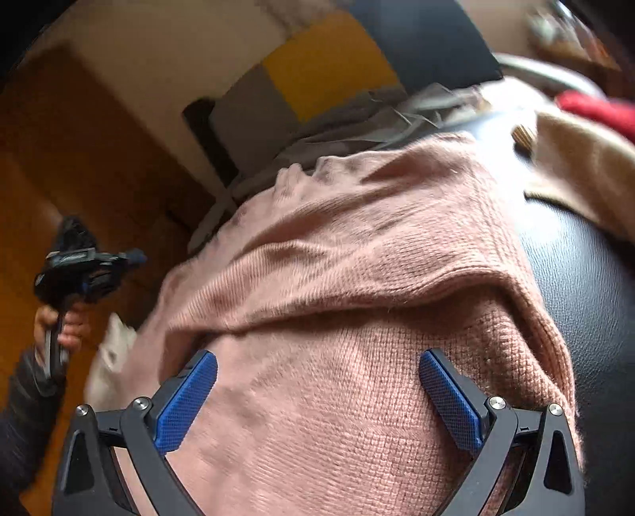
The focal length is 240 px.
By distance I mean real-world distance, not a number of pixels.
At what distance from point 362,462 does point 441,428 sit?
0.039 m

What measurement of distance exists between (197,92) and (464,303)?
1413 millimetres

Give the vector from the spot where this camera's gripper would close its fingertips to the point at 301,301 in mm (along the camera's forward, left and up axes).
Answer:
(29, 11, 18)

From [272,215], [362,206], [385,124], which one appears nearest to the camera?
[362,206]

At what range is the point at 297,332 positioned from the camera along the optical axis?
0.162 m

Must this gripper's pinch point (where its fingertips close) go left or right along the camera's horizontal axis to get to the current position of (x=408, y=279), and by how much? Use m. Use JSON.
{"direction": "right", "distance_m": 0.046}

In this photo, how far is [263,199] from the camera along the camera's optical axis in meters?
0.388

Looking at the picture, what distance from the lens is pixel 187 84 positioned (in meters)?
0.852

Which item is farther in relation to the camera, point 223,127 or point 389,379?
point 223,127

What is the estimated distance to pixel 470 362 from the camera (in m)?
0.091

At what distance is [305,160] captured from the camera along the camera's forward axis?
657mm

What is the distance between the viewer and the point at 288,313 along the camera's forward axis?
16.7cm

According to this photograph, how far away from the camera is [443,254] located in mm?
112

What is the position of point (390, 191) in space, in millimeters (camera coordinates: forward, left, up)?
(193, -63, 69)

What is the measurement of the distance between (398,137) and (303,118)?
1.478ft

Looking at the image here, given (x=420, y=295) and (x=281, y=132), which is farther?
(x=281, y=132)

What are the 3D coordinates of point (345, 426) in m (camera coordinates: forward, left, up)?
(0.104, -0.014, -0.076)

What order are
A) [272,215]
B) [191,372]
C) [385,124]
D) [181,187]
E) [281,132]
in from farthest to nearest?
[181,187] → [281,132] → [385,124] → [272,215] → [191,372]

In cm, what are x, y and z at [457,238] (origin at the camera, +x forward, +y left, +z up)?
(11.4, -7.5, 1.8)

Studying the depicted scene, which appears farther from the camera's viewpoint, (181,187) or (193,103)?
(181,187)

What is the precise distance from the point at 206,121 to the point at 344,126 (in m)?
0.755

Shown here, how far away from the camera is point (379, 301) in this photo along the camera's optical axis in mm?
127

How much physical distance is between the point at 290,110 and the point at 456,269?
0.913 m

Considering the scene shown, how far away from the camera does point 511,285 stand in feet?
0.278

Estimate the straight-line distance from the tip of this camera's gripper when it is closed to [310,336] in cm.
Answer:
2.5

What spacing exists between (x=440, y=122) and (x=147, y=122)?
1552 millimetres

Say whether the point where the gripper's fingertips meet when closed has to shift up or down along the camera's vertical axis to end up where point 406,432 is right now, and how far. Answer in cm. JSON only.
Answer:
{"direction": "down", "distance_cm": 3.5}
